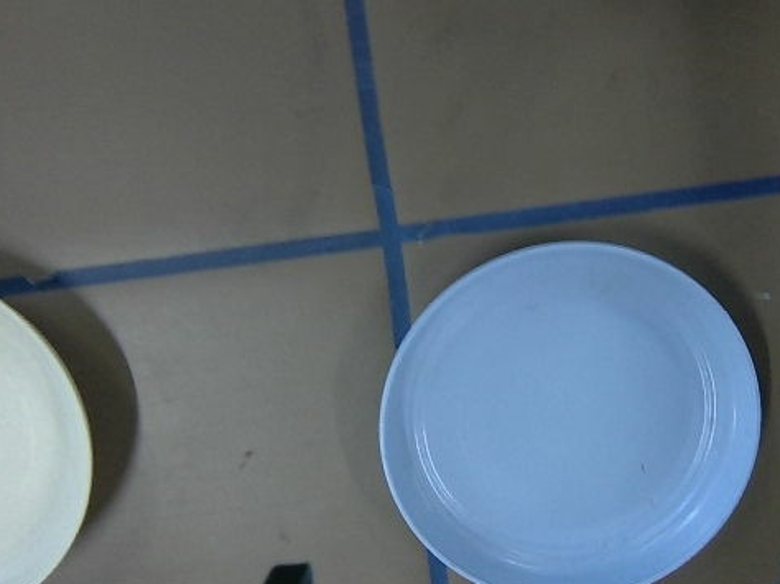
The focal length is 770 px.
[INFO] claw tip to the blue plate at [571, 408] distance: 264 mm
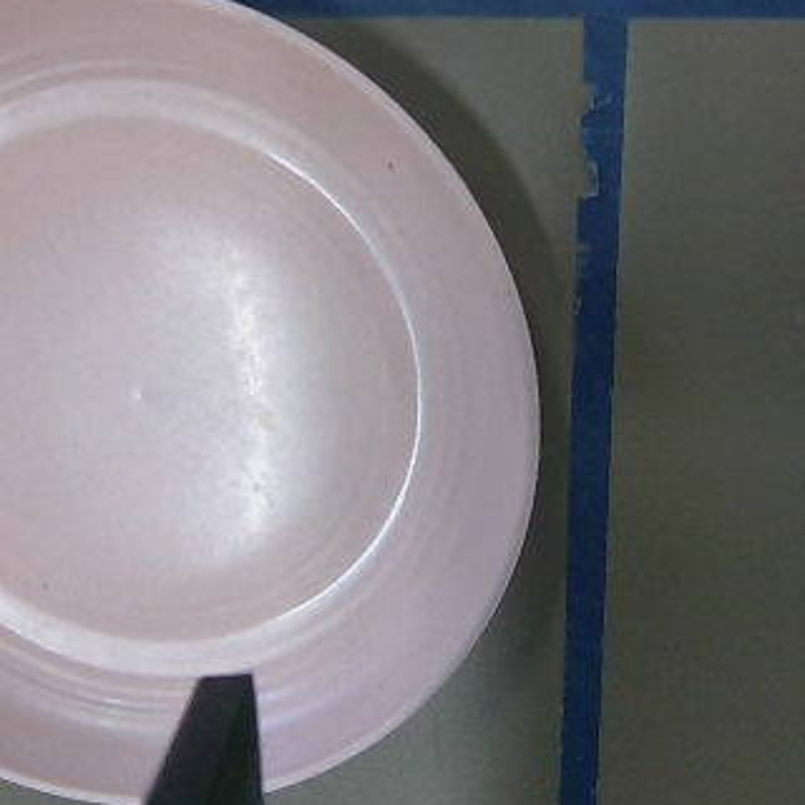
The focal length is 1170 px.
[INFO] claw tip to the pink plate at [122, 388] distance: 170 mm
